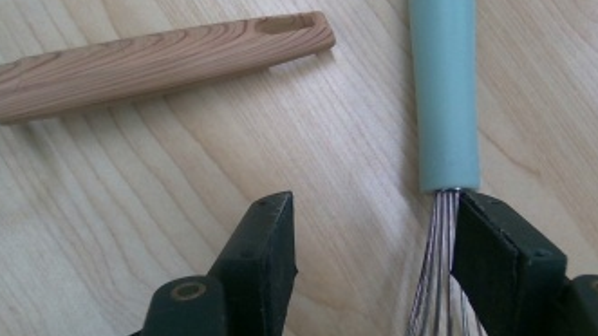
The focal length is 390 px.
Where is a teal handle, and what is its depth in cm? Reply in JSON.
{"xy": [443, 13], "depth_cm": 14.2}
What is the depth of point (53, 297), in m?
0.151
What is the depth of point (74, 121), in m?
0.153
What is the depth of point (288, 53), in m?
0.146
